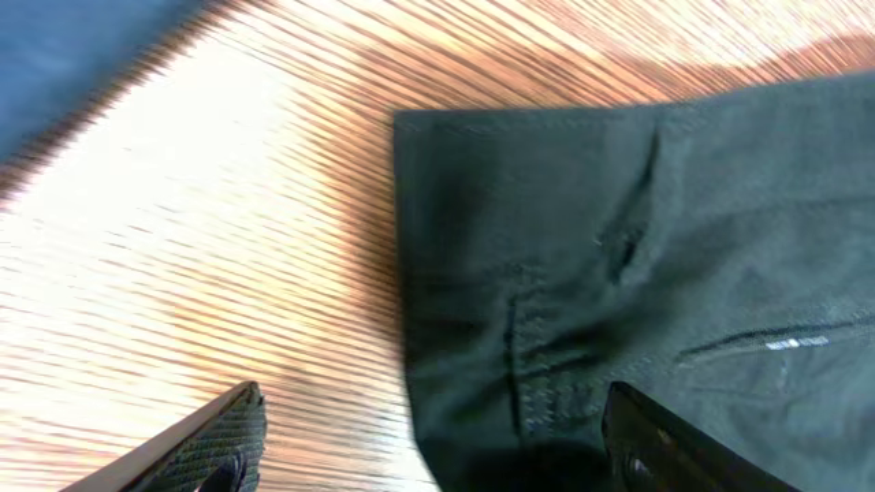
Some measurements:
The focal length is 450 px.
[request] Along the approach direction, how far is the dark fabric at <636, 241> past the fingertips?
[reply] Approx. 4.0 centimetres.
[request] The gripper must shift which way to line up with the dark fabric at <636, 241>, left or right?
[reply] Right.
